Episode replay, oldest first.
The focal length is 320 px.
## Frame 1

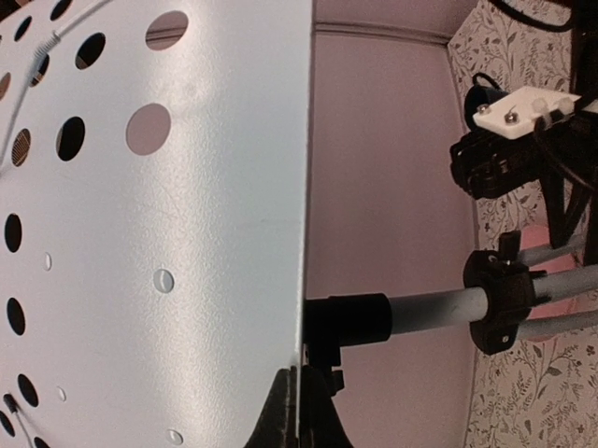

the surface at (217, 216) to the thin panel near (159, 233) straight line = 2.2 centimeters
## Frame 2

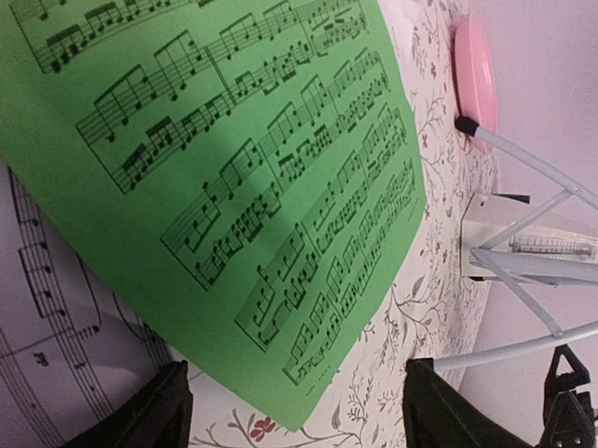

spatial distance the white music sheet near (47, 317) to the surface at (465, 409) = 11.1 centimeters
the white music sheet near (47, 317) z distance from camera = 6.5 centimeters
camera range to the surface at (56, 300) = 6.7 centimeters
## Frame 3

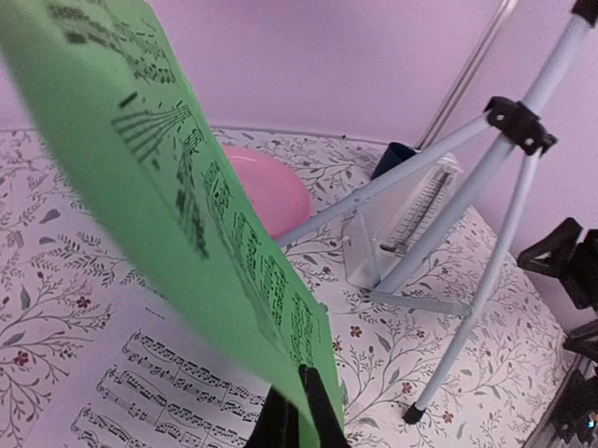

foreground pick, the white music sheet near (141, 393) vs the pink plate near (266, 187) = The white music sheet
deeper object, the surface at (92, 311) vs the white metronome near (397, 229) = The white metronome near (397, 229)
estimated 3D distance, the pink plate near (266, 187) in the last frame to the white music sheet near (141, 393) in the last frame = 34.3 centimeters
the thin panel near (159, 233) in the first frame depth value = 10.1 centimeters
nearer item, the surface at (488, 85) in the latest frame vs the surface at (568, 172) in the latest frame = The surface at (568, 172) in the latest frame
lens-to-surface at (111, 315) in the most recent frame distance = 27.4 centimeters
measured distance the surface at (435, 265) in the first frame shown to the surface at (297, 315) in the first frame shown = 65.4 centimeters
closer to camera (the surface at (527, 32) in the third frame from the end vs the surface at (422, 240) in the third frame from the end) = The surface at (527, 32) in the third frame from the end
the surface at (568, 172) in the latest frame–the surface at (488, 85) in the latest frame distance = 32.5 centimeters
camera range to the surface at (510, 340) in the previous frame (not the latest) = 68.2 centimeters
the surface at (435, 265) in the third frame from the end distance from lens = 66.5 centimeters
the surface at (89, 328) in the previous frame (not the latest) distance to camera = 7.4 centimeters
